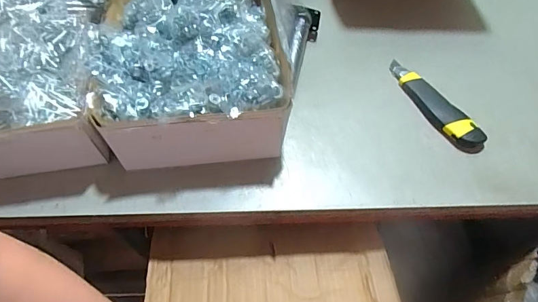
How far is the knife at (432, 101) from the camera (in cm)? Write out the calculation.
Edges: (389, 66), (482, 150)
True size parallel to the image plane: about 17.8 cm
Size in the image = sqrt((482 - 389)^2 + (150 - 66)^2) = 125 px
Focal length: about 390 px
Distance from the camera = focal length * true size / size in the image = 390 * 17.8 / 125 = 55.5 cm
